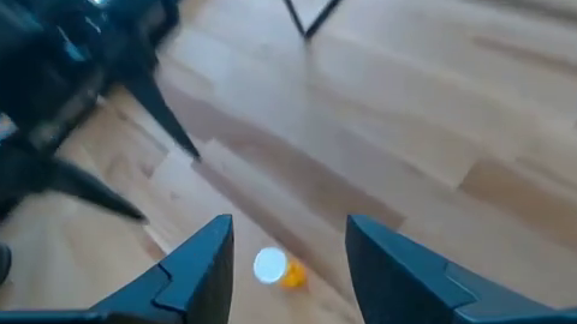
<question>Judging from the image, how far is the bottle at <277, 269> from point <501, 126>? Answer in a sentence.</question>
<answer>The estimated distance from point <501, 126> to the bottle at <277, 269> is 22.9 cm.</answer>
<question>Determine whether point <70, 3> is positioned at a distance of less than 16 cm from the camera.</question>
<answer>no</answer>
<question>How far back from the lens is point <542, 48>? Answer in a sentence.</question>
<answer>The camera sees point <542, 48> at a depth of 36.6 cm.</answer>
